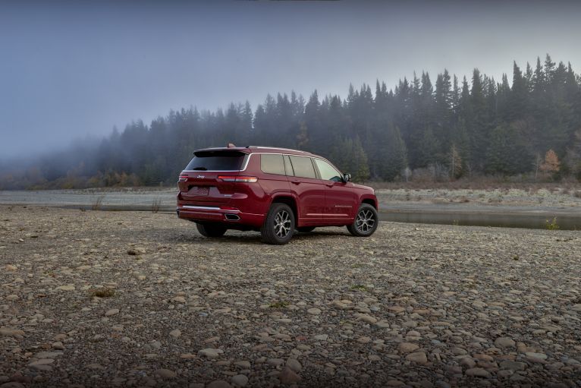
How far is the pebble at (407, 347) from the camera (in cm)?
322.7
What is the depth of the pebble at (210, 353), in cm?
306.2
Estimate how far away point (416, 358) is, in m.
3.041
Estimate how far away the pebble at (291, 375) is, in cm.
266.2
